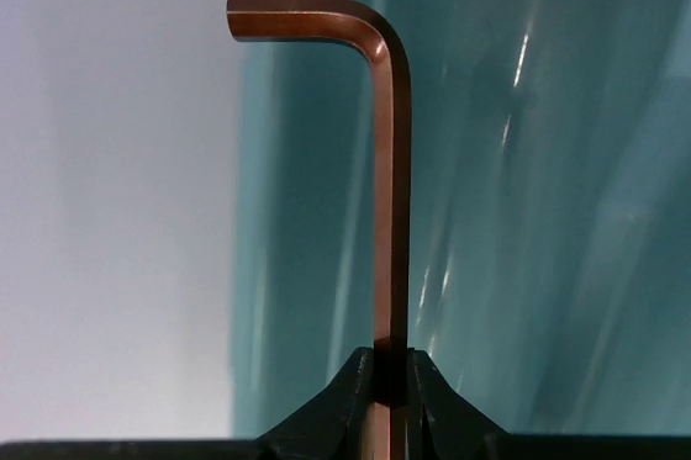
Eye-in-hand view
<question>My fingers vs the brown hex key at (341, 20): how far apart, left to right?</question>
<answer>left 1.2 centimeters</answer>
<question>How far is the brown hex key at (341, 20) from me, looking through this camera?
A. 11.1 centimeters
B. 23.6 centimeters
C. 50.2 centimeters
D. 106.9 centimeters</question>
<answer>A. 11.1 centimeters</answer>
